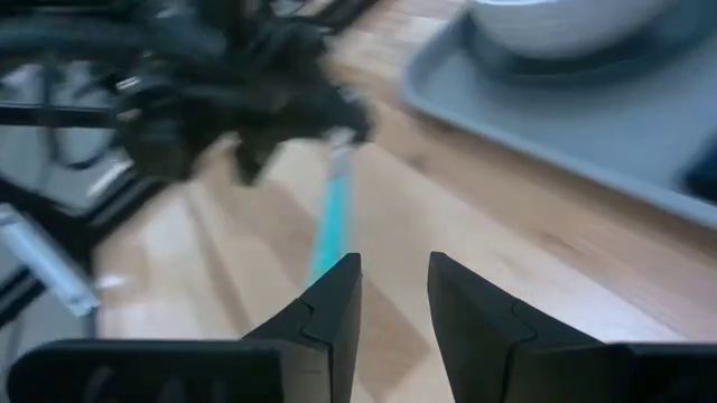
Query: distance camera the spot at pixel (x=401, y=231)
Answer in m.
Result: About 0.27 meters.
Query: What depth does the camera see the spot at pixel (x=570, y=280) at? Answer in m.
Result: Around 0.20 meters.
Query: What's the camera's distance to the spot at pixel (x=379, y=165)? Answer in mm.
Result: The depth is 322 millimeters.
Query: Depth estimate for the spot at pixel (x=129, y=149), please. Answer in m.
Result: About 0.19 meters.
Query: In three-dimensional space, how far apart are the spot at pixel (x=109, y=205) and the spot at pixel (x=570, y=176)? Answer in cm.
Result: Close to 53 centimeters.
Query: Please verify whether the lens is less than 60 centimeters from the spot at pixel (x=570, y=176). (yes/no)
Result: Yes
